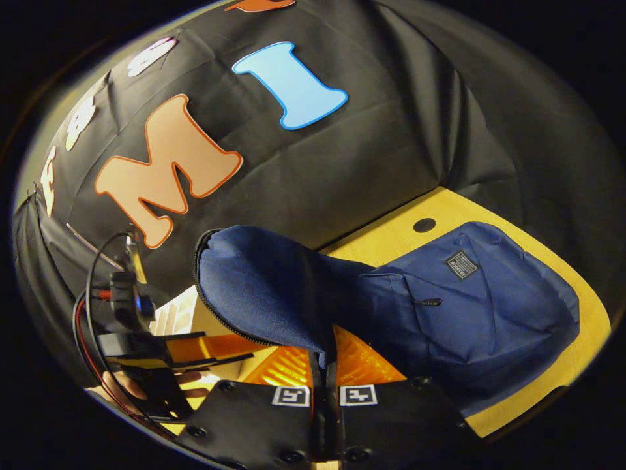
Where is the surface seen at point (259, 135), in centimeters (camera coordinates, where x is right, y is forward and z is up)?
(-12.1, 40.4, 25.1)

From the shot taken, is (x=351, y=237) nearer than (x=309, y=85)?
No

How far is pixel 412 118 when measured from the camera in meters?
0.392

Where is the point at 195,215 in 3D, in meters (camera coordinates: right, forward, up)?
(-0.298, 0.465, 0.057)

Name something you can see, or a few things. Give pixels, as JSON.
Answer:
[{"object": "blue schoolbag", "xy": [475, 313]}, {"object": "yellow table", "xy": [586, 326]}]

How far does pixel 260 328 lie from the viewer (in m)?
0.095

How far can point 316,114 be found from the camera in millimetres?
390

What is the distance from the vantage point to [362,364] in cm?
8.1

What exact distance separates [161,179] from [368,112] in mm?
522

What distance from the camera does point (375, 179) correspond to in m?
0.474

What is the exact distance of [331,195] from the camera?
486mm

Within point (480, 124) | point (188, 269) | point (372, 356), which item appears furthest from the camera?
point (188, 269)

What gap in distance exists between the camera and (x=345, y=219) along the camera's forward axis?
52.9 centimetres

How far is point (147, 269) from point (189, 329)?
35.0cm

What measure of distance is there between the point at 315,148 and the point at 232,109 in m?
0.224

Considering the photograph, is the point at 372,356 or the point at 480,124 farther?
the point at 480,124

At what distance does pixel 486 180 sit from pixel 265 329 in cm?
65.2

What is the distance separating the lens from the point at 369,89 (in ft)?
1.171
